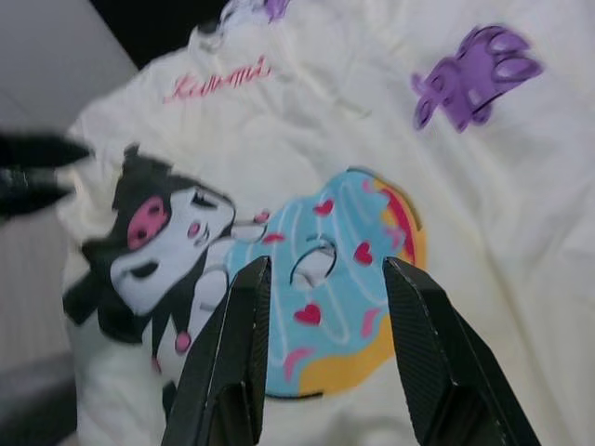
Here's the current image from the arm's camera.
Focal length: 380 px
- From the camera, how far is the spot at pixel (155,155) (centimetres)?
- Its depth is about 35.4 cm.
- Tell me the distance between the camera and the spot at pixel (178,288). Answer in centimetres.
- 24.1 cm, roughly.
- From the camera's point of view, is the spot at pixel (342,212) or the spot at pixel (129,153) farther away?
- I'd go with the spot at pixel (129,153).
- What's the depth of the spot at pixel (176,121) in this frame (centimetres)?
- About 42.9 cm from the camera.
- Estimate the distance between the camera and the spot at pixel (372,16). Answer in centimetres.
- Estimated at 42.8 cm.
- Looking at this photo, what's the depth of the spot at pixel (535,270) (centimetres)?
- Roughly 17.0 cm from the viewpoint.
